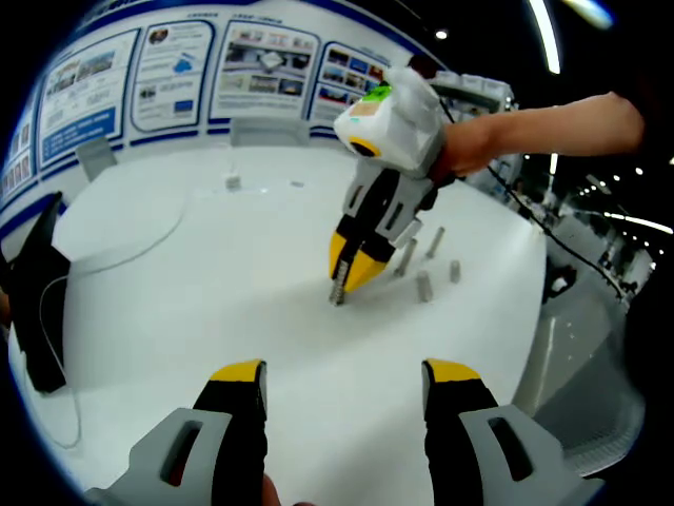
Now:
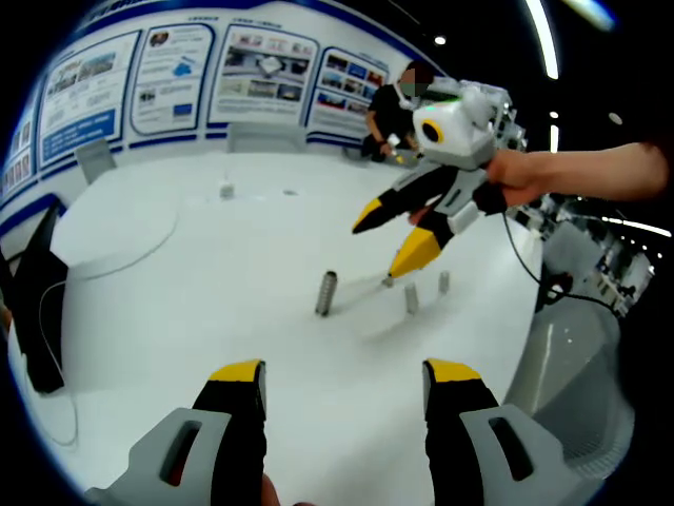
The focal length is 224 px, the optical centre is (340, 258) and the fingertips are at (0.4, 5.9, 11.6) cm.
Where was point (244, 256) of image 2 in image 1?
[251, 247]
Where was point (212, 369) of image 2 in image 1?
[213, 369]
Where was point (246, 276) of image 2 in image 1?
[253, 268]
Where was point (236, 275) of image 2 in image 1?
[242, 267]
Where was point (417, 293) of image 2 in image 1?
[430, 282]
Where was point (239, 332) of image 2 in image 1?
[243, 325]
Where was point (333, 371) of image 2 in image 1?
[341, 363]
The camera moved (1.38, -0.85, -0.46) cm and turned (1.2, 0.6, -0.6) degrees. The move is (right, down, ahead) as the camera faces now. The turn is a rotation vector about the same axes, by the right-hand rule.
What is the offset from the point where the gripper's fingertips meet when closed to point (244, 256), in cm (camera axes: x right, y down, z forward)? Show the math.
Match in image 1: (251, 247)
Lens distortion: small
Without the rotation = (251, 247) rotated by (-1.2, -0.6, 0.6) degrees = (248, 251)
Disparity in y = 251 - 256 = -5 px, too small to triangulate
Estimated depth ≈ 30.1 cm
Right of the camera ≈ -13.8 cm
Down from the camera ≈ -0.2 cm
Offset = (right, down, depth) - fingertips = (-13.8, -0.2, 30.1) - (0.4, 5.9, 11.6) = (-14.2, -6.1, 18.5) cm
Would the fingertips close on that exact spot? no
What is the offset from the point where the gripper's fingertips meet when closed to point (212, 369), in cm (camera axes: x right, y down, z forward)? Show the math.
Match in image 1: (213, 369)
Lens distortion: too large to triangulate
Estimated depth ≈ 16.0 cm
Right of the camera ≈ -11.6 cm
Down from the camera ≈ 10.1 cm
Offset = (right, down, depth) - fingertips = (-11.6, 10.1, 16.0) - (0.4, 5.9, 11.6) = (-12.0, 4.2, 4.4) cm
Would the fingertips close on that exact spot? no
